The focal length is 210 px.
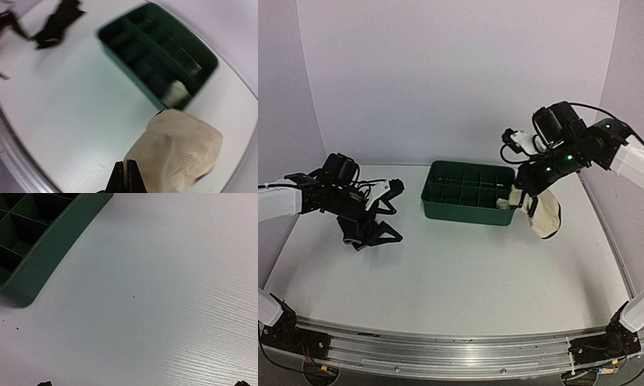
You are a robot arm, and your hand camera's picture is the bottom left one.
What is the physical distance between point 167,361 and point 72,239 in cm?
23.5

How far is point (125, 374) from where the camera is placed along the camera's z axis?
25.3 cm

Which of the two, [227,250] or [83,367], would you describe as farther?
[227,250]

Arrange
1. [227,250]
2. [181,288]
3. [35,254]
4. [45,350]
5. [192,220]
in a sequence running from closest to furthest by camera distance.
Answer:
[35,254]
[45,350]
[181,288]
[227,250]
[192,220]

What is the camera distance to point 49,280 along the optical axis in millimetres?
315

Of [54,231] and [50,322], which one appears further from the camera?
[50,322]

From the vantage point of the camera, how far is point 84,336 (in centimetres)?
27.6

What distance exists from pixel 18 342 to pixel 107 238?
0.723ft

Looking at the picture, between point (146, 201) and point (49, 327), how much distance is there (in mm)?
290

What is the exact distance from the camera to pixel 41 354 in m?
0.265

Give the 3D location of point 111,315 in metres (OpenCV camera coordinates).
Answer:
(-0.025, 0.036, 0.288)

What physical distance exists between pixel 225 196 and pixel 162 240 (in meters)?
0.209

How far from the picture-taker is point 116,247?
33.9 cm

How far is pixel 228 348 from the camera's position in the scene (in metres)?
0.261

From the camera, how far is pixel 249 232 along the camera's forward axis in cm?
35.4

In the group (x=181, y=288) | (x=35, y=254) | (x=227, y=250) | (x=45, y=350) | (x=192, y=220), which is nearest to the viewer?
(x=35, y=254)

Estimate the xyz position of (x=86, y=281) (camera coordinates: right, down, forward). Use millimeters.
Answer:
(-65, -12, 313)

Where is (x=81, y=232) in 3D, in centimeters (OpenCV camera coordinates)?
(-8.4, -9.9, 35.3)

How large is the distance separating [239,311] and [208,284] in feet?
0.214

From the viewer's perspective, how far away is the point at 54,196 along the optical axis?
0.308m

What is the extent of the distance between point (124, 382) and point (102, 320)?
0.088 metres

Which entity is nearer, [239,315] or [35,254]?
[35,254]

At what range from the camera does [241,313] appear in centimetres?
28.3
